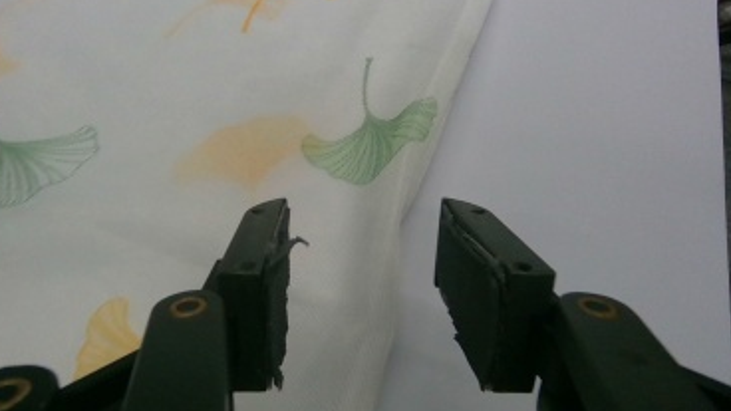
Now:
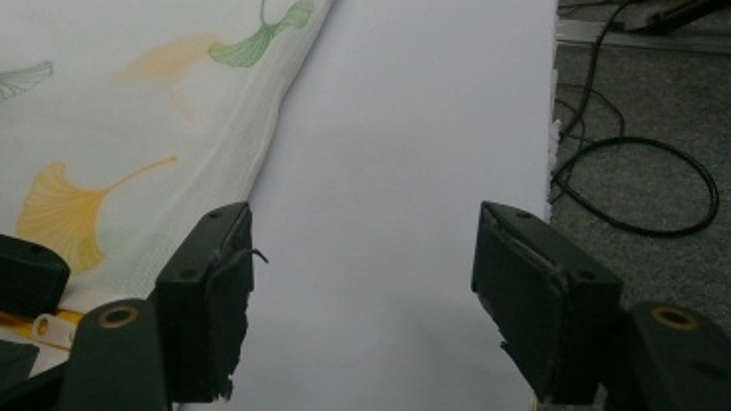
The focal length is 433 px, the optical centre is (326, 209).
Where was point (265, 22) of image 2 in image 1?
[370, 112]
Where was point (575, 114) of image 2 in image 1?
hidden
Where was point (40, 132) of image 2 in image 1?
[90, 245]
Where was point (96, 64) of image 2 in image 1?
[155, 143]
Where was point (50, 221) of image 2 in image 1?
hidden
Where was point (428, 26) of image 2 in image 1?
[571, 150]
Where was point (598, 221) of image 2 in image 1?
hidden
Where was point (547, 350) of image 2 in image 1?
on the gripper
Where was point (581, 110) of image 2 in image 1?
hidden
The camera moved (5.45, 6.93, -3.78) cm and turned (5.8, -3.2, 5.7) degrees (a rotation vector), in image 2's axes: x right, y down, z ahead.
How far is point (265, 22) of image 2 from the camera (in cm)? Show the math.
Same point in image 1: (370, 112)
Lens distortion: small
With the camera's turn undone = (370, 112) rotated by (-5.8, 3.2, -5.7) degrees = (386, 152)
Parallax in y = 152 − 22 = 130 px
Pixels from centre = 152 − 209 = -57 px
Depth = (focal length × move down − pixels from centre × move ahead) ÷ parallax = (433 × 6.93 − (-57) × (-3.78)) ÷ 130 = (3000.69 − 215.46) ÷ 130 = 2785.23 ÷ 130 = 21.4 cm
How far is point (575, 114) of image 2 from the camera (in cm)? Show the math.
Same point in image 1: hidden, so can't triangulate
Estimated depth ≈ 103.1 cm
